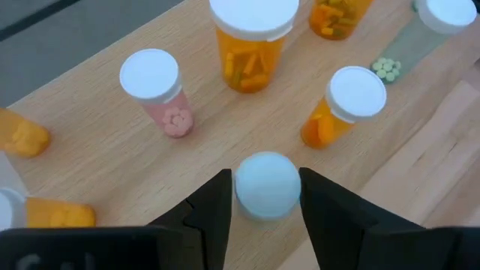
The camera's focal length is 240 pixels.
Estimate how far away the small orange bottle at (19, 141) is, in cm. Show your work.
Physical size ≈ 2.1 cm
Endpoints: (16, 154), (26, 119)
Apparent size = √((26 − 16)² + (154 − 119)²) = 36 px
Distance = focal length × physical size ÷ apparent size = 240 × 2.1 ÷ 36 = 14.0 cm
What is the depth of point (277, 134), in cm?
16.6
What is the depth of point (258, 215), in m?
0.086
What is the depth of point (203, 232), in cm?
6.0
